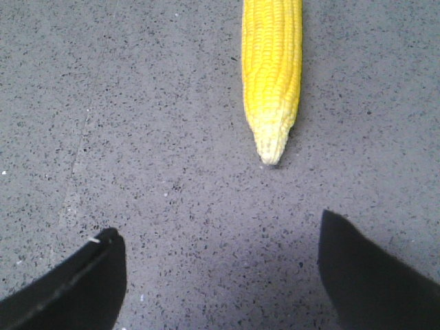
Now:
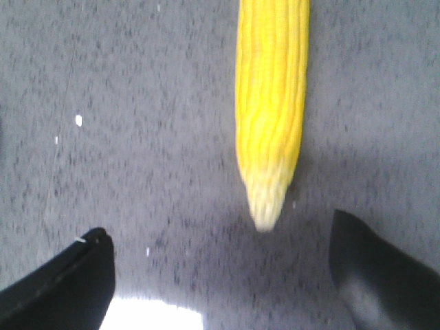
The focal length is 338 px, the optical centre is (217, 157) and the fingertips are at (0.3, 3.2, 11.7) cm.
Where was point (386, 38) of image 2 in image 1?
[370, 30]
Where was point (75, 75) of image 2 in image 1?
[106, 62]
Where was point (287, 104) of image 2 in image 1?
[286, 62]
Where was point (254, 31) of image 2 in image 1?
[255, 13]
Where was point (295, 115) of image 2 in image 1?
[294, 70]
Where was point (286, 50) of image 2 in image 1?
[283, 23]
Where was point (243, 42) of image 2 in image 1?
[247, 23]
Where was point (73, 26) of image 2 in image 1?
[105, 29]
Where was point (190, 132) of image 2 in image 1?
[202, 102]
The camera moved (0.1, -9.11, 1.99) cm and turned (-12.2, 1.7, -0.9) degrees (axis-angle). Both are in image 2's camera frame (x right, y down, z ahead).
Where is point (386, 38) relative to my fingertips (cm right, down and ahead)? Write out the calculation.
In image 1: (370, 30)
Lens distortion: small
Without the rotation = (370, 30) rotated by (12.2, -1.7, 0.9) degrees = (377, -55)
Parallax in y = -55 − 38 = -93 px
Pixels from centre = -55 − 157 = -212 px
Depth = (focal length × move down − pixels from centre × move ahead) ÷ parallax = (338 × (-9.11) − (-212) × 1.99) ÷ (-93) = (-3079.18 − (-421.88)) ÷ (-93) = -2657.3 ÷ (-93) = 28.6 cm
Right of the camera ≈ 14.1 cm
Down from the camera ≈ -9.9 cm
Offset = (right, down, depth) − fingertips = (14.1, -9.9, 28.6) − (0.3, 3.2, 11.7) = (13.8, -13.1, 16.9) cm
Between the fingers? no
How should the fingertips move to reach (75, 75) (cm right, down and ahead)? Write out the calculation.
In image 1: (106, 62)
Lens distortion: small
Without the rotation = (106, 62) rotated by (12.2, -1.7, 0.9) degrees = (86, -26)
Parallax in y = -26 − 75 = -101 px
Pixels from centre = -26 − 157 = -183 px
Depth = (focal length × move down − pixels from centre × move ahead) ÷ parallax = (338 × (-9.11) − (-183) × 1.99) ÷ (-101) = (-3079.18 − (-364.17)) ÷ (-101) = -2715.01 ÷ (-101) = 26.9 cm
Right of the camera ≈ -11.2 cm
Down from the camera ≈ -6.4 cm
Offset = (right, down, depth) − fingertips = (-11.2, -6.4, 26.9) − (0.3, 3.2, 11.7) = (-11.5, -9.6, 15.2) cm
Between the fingers? no
